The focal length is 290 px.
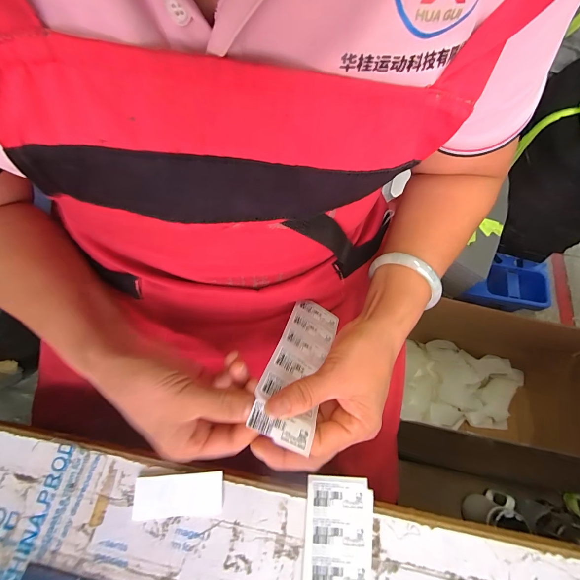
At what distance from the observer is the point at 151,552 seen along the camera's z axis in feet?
0.806

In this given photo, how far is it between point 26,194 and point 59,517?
29.8 cm

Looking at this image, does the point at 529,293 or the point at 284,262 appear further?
the point at 529,293

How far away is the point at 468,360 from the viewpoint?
0.983 metres

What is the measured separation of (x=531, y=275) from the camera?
99.5 centimetres

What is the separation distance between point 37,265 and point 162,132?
0.636 ft

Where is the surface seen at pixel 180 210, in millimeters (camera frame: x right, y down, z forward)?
(-70, -50, 185)

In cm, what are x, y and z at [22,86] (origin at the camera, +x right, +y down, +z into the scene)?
(-12.0, -9.2, 13.1)

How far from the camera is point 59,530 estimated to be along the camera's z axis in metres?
0.251

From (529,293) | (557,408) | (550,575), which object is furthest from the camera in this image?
(529,293)

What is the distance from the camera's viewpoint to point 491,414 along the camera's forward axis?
0.928 meters

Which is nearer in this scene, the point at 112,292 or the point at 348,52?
the point at 348,52

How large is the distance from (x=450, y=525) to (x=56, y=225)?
45.7 centimetres

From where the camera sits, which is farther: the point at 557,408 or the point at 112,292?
the point at 557,408

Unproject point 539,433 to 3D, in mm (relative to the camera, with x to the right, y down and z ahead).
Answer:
(741, 425, 867)

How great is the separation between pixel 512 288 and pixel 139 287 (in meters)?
1.153

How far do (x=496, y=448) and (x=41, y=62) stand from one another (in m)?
1.232

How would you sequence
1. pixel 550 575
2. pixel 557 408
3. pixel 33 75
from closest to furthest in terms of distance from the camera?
pixel 33 75
pixel 550 575
pixel 557 408

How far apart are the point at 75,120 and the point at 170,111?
0.047m

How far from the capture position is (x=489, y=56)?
159mm

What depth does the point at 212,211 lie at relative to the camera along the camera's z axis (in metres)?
0.192

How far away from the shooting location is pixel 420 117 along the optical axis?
0.583ft

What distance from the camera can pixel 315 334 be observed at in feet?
0.923
